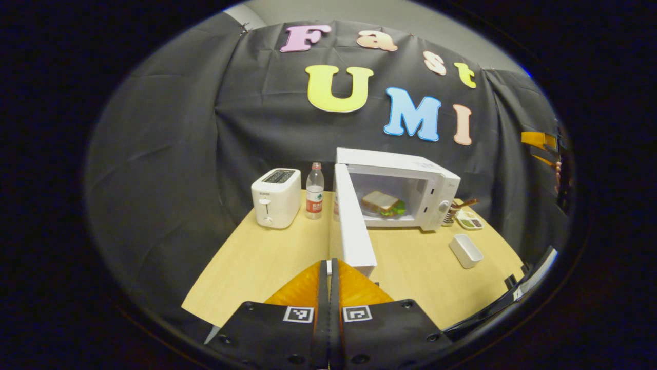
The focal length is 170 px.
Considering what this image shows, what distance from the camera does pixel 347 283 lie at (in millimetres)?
96

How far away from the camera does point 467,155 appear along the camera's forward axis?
0.801 m

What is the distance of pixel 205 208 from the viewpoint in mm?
693

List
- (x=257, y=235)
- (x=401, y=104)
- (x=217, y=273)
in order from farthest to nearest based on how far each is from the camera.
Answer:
1. (x=401, y=104)
2. (x=257, y=235)
3. (x=217, y=273)

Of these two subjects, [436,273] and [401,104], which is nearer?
[436,273]

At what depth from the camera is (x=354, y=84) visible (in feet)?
2.218

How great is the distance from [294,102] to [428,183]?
2.331 ft

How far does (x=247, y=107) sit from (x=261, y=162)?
34.4 centimetres

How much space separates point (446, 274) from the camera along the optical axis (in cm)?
34.2

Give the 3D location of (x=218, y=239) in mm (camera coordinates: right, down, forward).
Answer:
(-681, 365, 805)

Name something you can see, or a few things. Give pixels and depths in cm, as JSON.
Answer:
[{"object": "sandwich", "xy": [383, 204], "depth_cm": 63.9}, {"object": "microwave", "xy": [405, 192], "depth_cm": 67.1}]

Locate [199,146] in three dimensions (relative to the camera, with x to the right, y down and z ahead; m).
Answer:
(-0.630, -0.228, 0.596)

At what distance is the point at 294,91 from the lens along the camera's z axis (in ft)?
2.181

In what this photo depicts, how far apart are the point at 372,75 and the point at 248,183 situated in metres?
0.968

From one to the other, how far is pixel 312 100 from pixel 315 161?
34.5 centimetres

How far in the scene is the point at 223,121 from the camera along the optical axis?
67.8 centimetres

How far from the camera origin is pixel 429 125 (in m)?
0.759

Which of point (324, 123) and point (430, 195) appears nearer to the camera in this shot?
point (430, 195)
